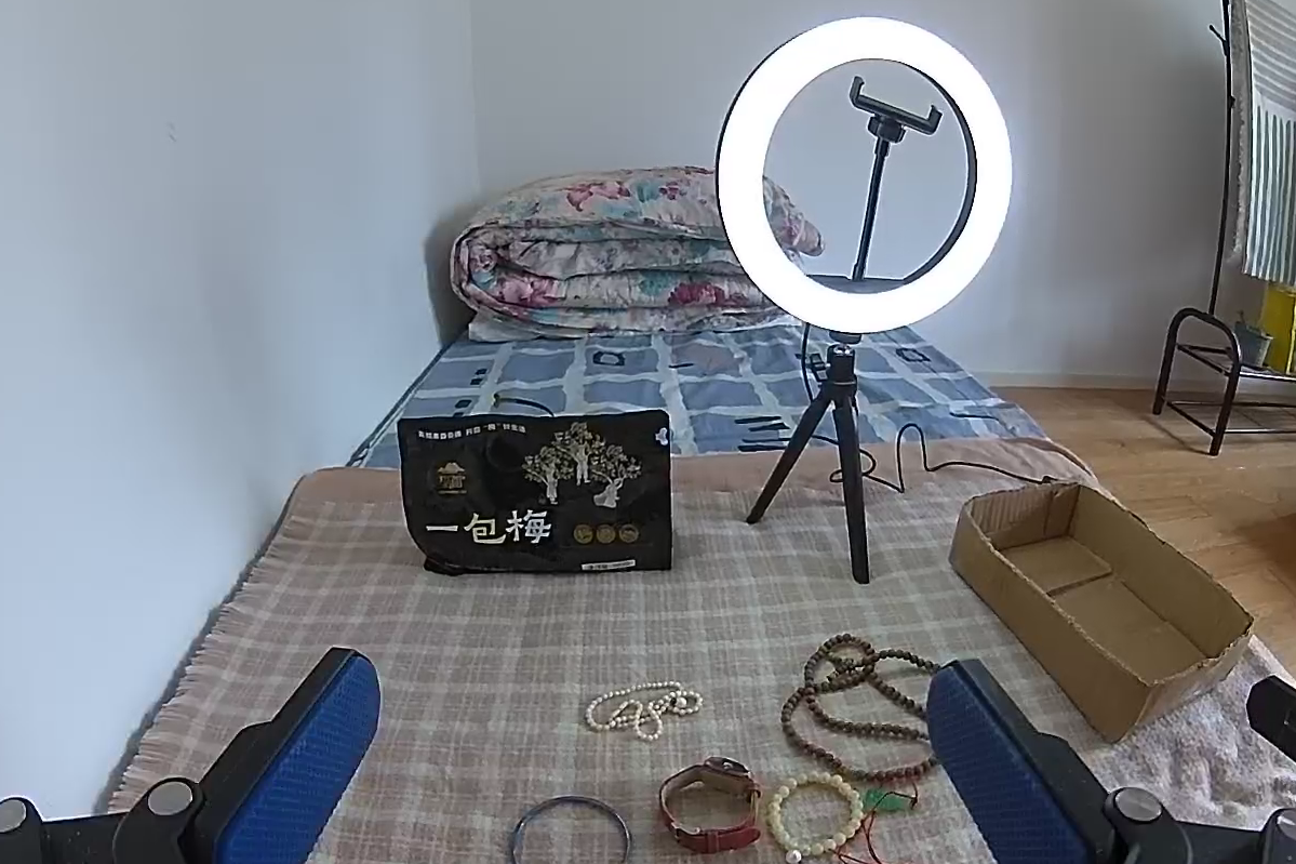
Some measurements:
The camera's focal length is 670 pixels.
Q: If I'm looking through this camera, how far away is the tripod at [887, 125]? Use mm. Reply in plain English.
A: The estimated depth of the tripod at [887, 125] from the camera is 424 mm.
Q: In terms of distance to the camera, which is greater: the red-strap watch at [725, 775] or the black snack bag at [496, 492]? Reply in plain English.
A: Between the red-strap watch at [725, 775] and the black snack bag at [496, 492], the greater distance from the camera belongs to the black snack bag.
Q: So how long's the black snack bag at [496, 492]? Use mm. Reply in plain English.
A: At full length, the black snack bag at [496, 492] measures close to 232 mm.
